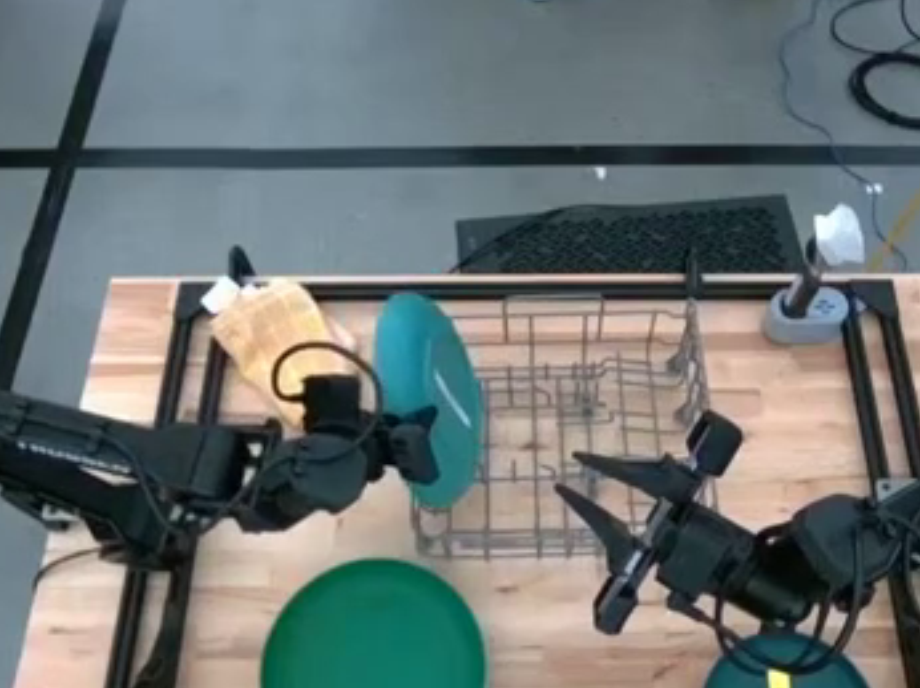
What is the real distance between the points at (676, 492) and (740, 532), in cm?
5.9
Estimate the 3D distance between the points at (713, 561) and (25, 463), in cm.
63.9
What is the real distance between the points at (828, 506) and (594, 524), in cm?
16.7
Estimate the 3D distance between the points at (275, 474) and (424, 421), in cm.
19.2
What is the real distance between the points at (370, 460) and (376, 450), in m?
0.012
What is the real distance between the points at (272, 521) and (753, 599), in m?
0.416
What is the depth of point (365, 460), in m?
0.801
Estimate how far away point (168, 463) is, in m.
0.710
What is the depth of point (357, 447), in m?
0.799
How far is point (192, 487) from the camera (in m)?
0.708
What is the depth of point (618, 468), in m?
0.635
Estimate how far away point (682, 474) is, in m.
0.623
